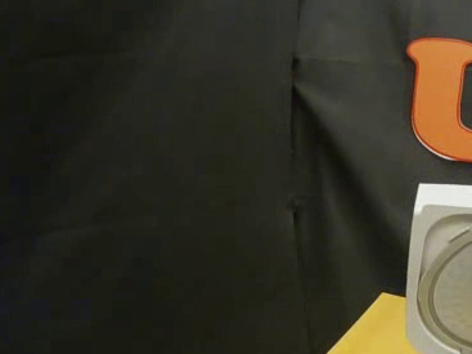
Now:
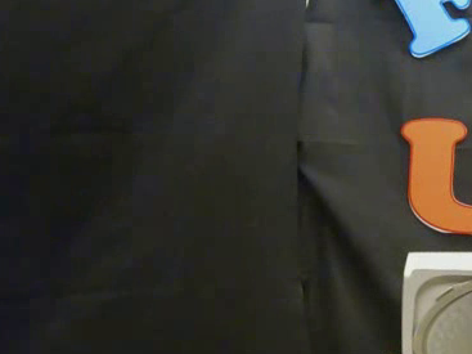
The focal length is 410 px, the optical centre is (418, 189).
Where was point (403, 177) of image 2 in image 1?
[406, 97]
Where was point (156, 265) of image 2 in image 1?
[137, 198]
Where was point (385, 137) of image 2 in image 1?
[389, 55]
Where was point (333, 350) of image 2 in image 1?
[325, 286]
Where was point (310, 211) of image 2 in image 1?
[305, 137]
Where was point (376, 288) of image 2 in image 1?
[372, 216]
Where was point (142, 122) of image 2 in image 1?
[124, 43]
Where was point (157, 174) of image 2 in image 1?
[139, 98]
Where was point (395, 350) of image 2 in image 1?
[394, 290]
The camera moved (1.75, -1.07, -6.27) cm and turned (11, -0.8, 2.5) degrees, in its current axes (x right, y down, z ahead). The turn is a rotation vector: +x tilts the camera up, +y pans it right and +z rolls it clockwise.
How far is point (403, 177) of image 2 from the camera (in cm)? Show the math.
In image 1: (406, 97)
Lens distortion: too large to triangulate
Depth by eye ~ 97.0 cm
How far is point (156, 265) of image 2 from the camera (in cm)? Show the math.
In image 1: (137, 198)
Lens distortion: too large to triangulate
Depth by eye ~ 64.1 cm
